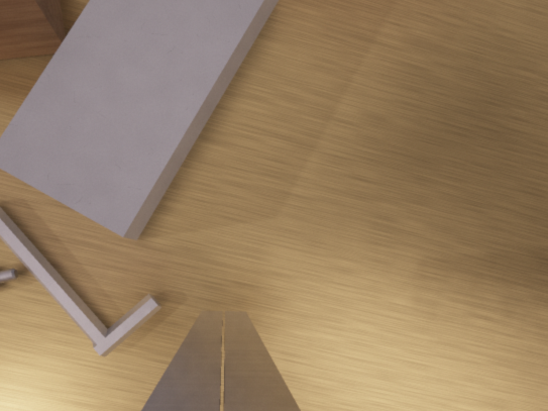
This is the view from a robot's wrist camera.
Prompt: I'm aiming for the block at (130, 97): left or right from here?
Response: Left

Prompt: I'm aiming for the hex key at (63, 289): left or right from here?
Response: Left

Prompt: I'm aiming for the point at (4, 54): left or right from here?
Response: Left

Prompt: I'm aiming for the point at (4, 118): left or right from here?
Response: Left

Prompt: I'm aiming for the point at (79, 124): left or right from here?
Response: Left

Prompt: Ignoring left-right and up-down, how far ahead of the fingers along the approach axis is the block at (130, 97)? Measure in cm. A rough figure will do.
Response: 4 cm

